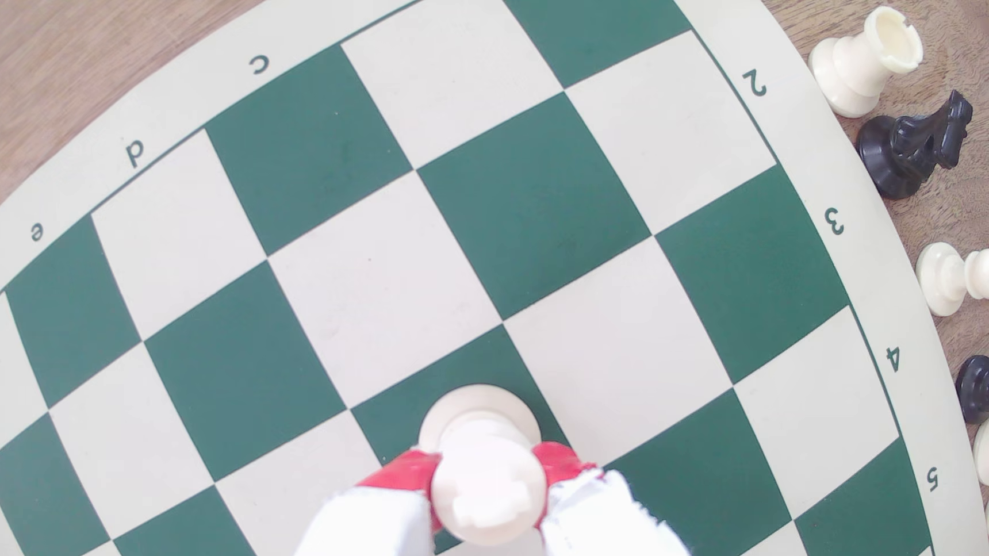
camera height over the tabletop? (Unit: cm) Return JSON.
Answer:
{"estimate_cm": 14.9}
